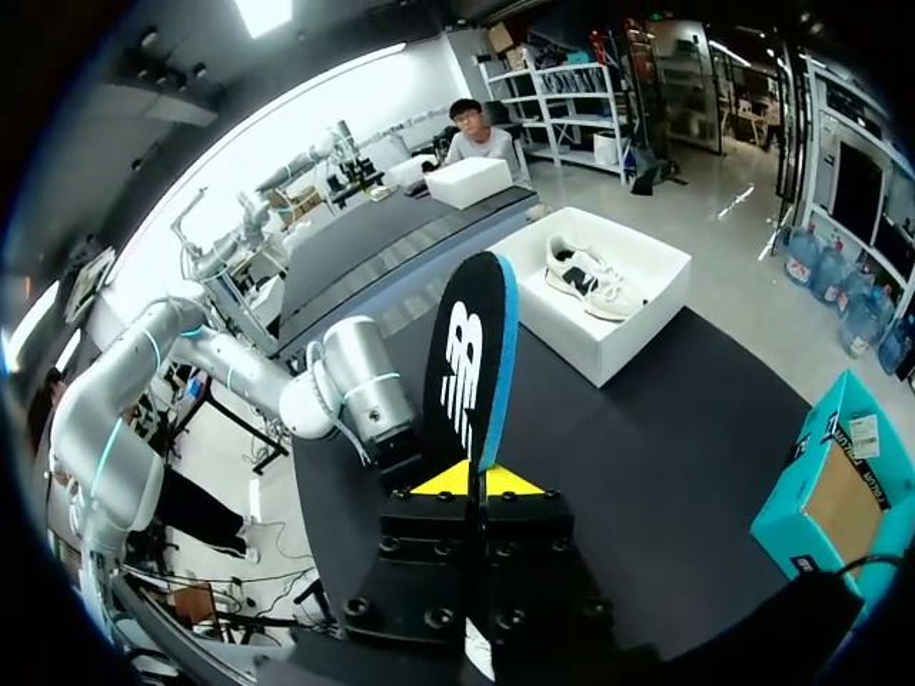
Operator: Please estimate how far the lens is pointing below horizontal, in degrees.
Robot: 43 degrees
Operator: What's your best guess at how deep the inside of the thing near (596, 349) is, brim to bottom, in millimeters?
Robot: 139 mm
